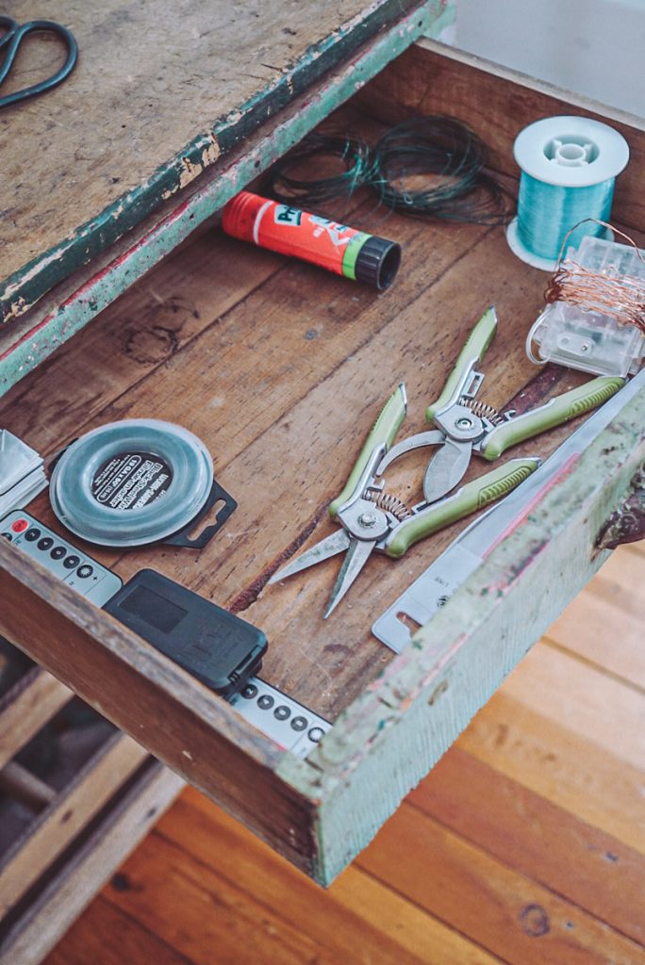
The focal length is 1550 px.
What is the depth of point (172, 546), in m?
0.825
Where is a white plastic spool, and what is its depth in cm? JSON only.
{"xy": [566, 165], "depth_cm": 90.4}
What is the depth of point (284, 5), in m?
0.938
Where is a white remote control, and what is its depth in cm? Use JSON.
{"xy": [280, 717], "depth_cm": 75.6}
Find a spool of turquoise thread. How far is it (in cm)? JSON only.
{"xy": [562, 185], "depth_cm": 88.9}
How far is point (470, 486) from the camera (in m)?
0.815
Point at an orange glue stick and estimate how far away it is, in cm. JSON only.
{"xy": [313, 239], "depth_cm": 94.9}
